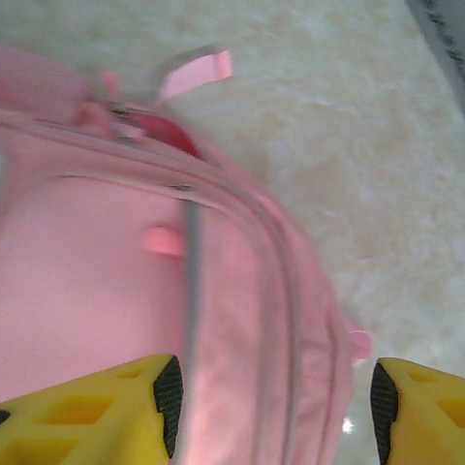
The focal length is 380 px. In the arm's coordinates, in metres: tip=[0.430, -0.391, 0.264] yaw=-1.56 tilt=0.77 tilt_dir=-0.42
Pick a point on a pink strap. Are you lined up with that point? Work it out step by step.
Pink strap: at (203, 65)
Where the gripper would land if lowered straight down: (191, 347)
Error right in the image: about 0.019 m
Error up in the image: about 0.257 m
Image right, in the arm's axes = (cos(yaw), sin(yaw)) = (cos(-1.56), sin(-1.56)) = (0.011, -1.000)
Image up, in the arm's axes = (-sin(yaw), cos(yaw)) = (1.000, 0.011)
Move = error right * image right + error up * image up = 0.019 * (0.011, -1.000) + 0.257 * (1.000, 0.011) = (0.257, -0.016) m
Goal = tip + move = (0.430, -0.391) + (0.257, -0.016) = (0.687, -0.407) m
Length of the move = sqrt(0.257^2 + (-0.016)^2) = 0.257 m
Lined up (within 0.02 m)? 0.257 >= 0.02, so no
